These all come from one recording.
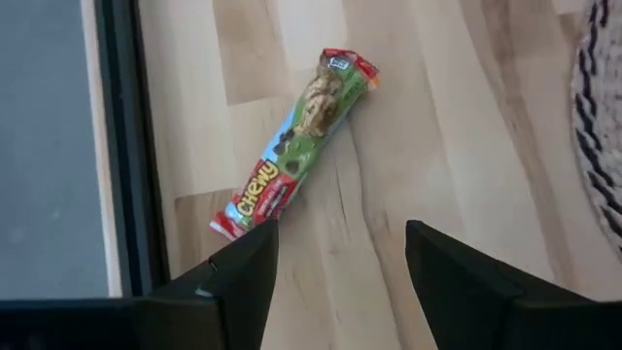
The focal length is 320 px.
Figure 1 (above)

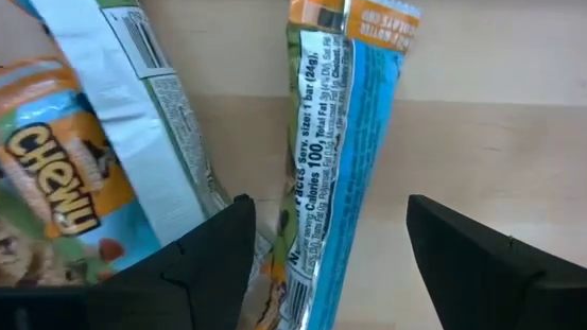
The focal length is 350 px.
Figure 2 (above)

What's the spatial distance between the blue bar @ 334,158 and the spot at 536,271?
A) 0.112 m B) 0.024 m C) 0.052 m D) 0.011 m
C) 0.052 m
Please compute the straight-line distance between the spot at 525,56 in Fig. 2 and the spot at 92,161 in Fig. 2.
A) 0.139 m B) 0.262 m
A) 0.139 m
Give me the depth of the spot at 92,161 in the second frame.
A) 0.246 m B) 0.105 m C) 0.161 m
B) 0.105 m
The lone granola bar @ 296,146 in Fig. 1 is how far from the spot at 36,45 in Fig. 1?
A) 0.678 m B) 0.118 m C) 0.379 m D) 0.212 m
D) 0.212 m
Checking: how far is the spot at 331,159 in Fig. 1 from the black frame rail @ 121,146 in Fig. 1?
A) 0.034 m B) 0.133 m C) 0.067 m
B) 0.133 m
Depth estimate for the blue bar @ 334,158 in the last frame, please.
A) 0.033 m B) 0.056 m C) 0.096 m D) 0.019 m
C) 0.096 m
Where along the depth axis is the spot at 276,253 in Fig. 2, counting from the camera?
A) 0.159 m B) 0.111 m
B) 0.111 m
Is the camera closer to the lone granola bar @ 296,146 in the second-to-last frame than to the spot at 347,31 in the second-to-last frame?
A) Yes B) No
A) Yes
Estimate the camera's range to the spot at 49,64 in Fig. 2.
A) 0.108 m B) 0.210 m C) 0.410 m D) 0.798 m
A) 0.108 m
